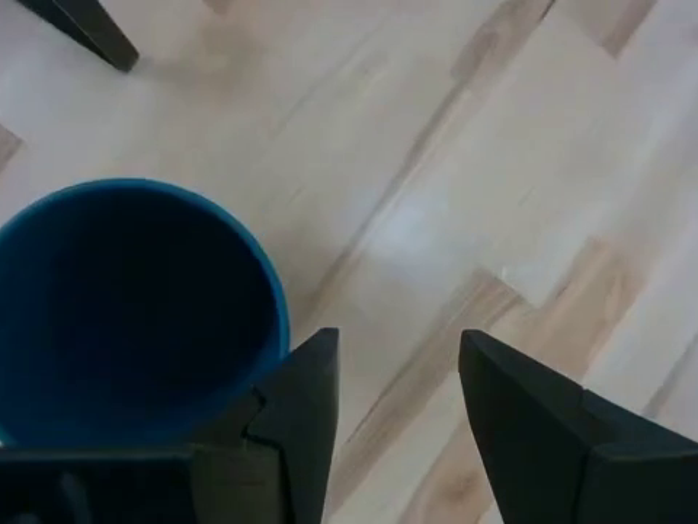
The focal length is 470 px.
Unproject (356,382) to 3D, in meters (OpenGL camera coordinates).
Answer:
(0.004, -0.058, -0.229)

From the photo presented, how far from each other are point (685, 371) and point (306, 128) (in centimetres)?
24.4

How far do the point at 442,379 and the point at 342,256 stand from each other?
0.080 metres

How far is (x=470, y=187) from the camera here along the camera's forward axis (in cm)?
23.2

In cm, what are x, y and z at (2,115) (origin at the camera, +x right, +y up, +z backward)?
(-14.7, 6.2, -20.1)

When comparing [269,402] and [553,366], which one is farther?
[553,366]

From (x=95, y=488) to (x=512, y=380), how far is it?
0.062m

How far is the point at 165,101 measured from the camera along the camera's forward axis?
0.210 meters

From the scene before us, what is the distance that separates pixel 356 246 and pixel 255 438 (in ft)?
0.556

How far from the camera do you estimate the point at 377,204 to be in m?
0.226

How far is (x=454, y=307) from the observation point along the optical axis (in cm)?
23.4

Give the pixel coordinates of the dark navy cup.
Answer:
(122,315)

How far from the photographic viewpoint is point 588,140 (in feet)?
0.786

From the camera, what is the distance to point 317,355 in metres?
0.088

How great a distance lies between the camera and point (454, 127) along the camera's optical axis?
0.752ft

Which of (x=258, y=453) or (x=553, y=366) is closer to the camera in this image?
(x=258, y=453)

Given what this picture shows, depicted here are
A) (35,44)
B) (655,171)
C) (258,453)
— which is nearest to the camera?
(258,453)

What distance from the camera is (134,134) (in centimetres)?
20.9
